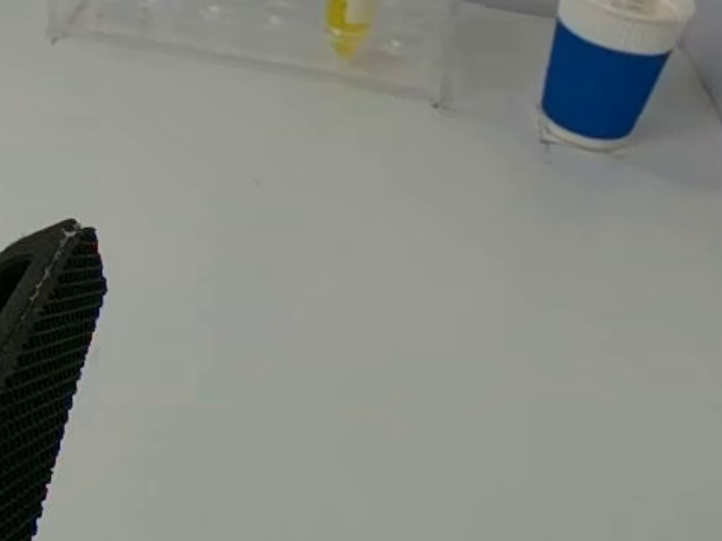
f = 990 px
Relative to the camera, the surface at <694, 171> is deeper than the surface at <454, 436> by 20.7 cm.
The distance from the camera to the surface at <226, 388> is 38.7 cm.
The real-world distance between the surface at <471, 344> and the surface at <694, 171> is approximately 24.3 cm.
Seen from the camera, the surface at <609, 244> lies at a depth of 51.4 cm.
Between the surface at <193, 534> and the surface at <471, 344>, the more distant from the lens is the surface at <471, 344>.
The surface at <258, 365> lies at roughly 39.9 cm from the camera.
The Euclidean distance from the surface at <454, 436> to the surface at <258, 365> measures 8.4 cm.
